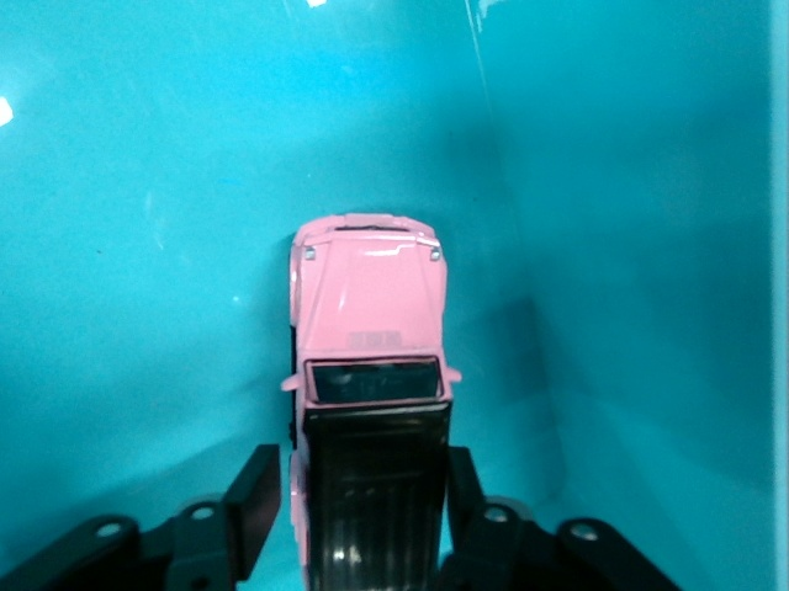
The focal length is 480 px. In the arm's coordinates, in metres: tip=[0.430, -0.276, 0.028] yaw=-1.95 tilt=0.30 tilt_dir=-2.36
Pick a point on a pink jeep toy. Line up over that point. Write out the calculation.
Pink jeep toy: at (371, 378)
Where the gripper would land: (366, 470)
Gap right in the image ≈ -0.001 m
Gap up in the image ≈ 0.041 m
Image right, in the arm's axes = (cos(yaw), sin(yaw)) = (cos(-1.95), sin(-1.95)) = (-0.370, -0.929)
Image up, in the arm's axes = (-sin(yaw), cos(yaw)) = (0.929, -0.370)
Move = gap right · image right + gap up · image up = -0.001 · (-0.370, -0.929) + 0.041 · (0.929, -0.370) = (0.038, -0.014) m
Goal = tip + move = (0.430, -0.276) + (0.038, -0.014) = (0.468, -0.290) m
Length of the move = √(0.038² + (-0.014)²) = 0.040 m
Lined up to begin with (within 0.02 m)? 0.040 ≥ 0.02, so no
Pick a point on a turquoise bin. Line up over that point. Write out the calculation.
Turquoise bin: at (587, 148)
Where the gripper would land: (366, 470)
Gap right in the image ≈ 0.067 m
Gap up in the image ≈ 0.105 m
Image right, in the arm's axes = (cos(yaw), sin(yaw)) = (cos(-1.95), sin(-1.95)) = (-0.370, -0.929)
Image up, in the arm's axes = (-sin(yaw), cos(yaw)) = (0.929, -0.370)
Move = gap right · image right + gap up · image up = 0.067 · (-0.370, -0.929) + 0.105 · (0.929, -0.370) = (0.073, -0.101) m
Goal = tip + move = (0.430, -0.276) + (0.073, -0.101) = (0.503, -0.377) m
Length of the move = √(0.073² + (-0.101)²) = 0.125 m
Lined up to begin with (within 0.02 m)? 0.125 ≥ 0.02, so no
